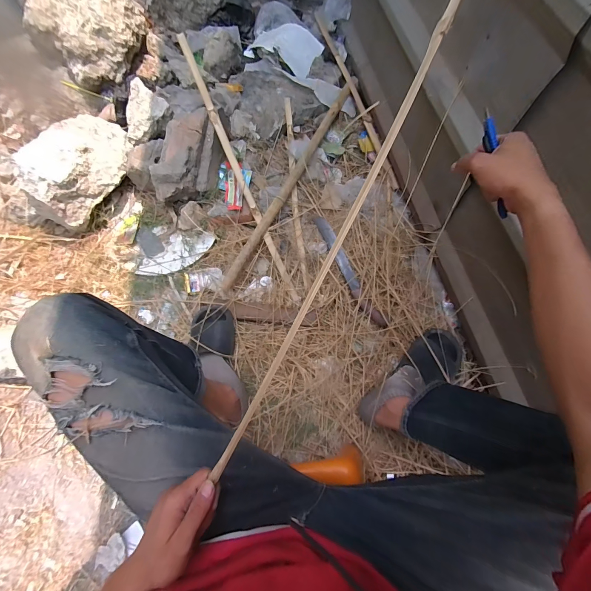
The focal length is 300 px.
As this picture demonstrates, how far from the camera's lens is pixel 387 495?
1.451 ft

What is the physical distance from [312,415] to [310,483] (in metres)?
0.308

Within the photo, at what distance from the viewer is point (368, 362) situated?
81.1 centimetres

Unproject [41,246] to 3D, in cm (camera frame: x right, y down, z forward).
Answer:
(-80.7, -15.4, 94.6)

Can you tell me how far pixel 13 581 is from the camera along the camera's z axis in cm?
67.9

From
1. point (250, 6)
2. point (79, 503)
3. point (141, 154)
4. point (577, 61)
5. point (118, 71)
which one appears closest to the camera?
point (577, 61)

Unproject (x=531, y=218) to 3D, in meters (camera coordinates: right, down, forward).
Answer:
(0.270, -0.088, 0.347)

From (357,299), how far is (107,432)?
25.89 inches

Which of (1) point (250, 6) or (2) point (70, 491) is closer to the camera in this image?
(2) point (70, 491)

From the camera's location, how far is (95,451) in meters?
0.378

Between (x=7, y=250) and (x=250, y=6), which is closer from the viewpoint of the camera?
(x=7, y=250)

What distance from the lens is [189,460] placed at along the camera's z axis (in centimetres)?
41.7

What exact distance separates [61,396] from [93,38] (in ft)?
3.784

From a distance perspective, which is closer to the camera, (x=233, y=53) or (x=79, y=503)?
(x=79, y=503)

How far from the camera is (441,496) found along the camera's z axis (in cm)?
41.5

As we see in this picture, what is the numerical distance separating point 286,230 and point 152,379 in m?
0.657

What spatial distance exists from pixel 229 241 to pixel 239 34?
941mm

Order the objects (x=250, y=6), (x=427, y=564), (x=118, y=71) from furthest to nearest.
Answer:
(x=250, y=6) → (x=118, y=71) → (x=427, y=564)

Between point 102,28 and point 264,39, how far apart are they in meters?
0.544

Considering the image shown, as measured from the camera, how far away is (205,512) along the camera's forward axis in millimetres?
352

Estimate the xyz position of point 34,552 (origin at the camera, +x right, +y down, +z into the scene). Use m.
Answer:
(-0.610, 0.600, 0.702)

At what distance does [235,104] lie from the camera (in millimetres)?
1035

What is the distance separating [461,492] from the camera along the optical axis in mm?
406
